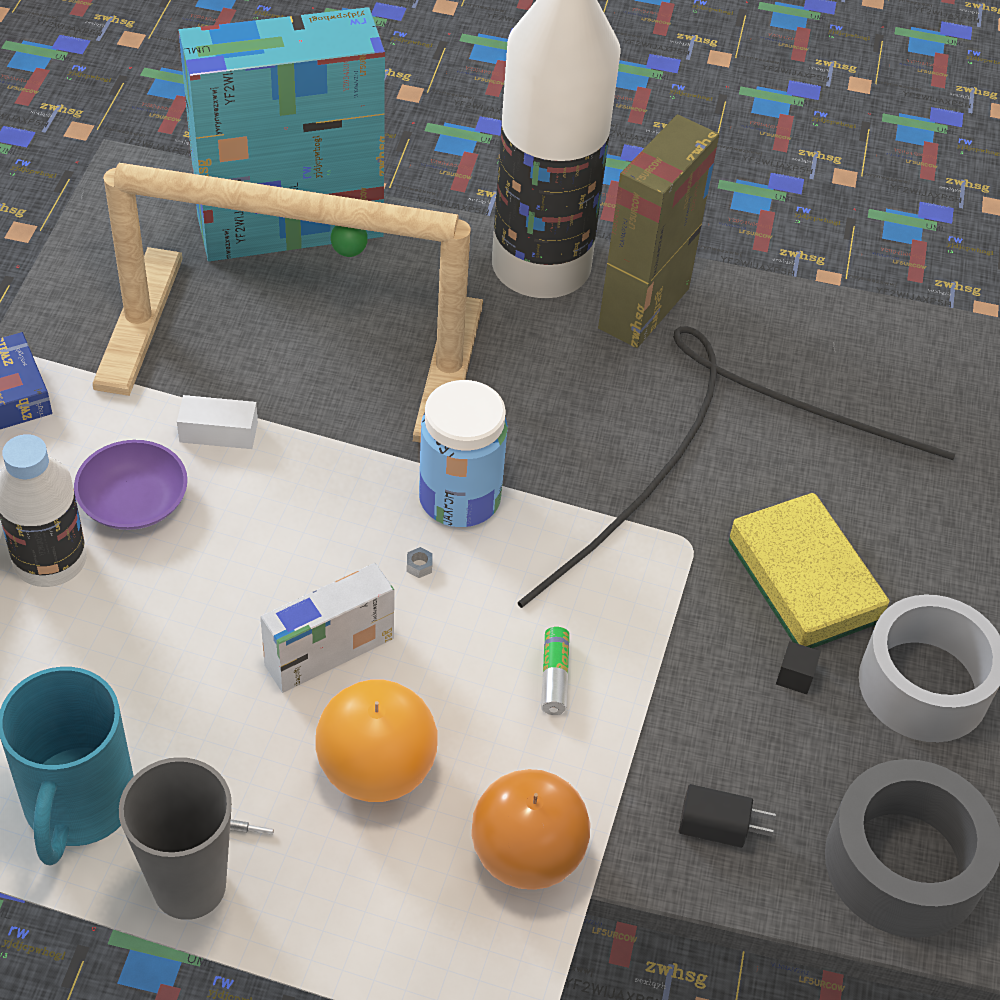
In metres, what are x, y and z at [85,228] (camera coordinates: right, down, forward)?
(-0.362, -0.237, 1.575)

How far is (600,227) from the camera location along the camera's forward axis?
2480 mm

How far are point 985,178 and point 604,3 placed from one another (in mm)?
649

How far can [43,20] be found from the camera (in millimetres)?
2688

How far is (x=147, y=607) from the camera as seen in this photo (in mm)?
1332

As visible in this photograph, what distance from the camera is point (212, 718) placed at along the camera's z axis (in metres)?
1.28

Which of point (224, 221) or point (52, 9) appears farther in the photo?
point (52, 9)

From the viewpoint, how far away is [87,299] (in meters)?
1.52

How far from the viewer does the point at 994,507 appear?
1439 millimetres

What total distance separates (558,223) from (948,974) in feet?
2.18

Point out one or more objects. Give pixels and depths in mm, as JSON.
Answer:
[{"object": "box", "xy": [656, 229], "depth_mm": 1416}, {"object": "cup", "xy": [179, 823], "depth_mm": 1179}]

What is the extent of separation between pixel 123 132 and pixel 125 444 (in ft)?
4.14

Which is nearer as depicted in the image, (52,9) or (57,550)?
(57,550)

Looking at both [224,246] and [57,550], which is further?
[224,246]

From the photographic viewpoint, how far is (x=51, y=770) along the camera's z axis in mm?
1130

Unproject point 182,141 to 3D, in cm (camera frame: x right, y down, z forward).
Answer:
(-44.7, -50.5, 254.0)

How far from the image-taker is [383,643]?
52.07 inches

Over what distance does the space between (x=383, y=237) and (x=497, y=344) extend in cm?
15.9
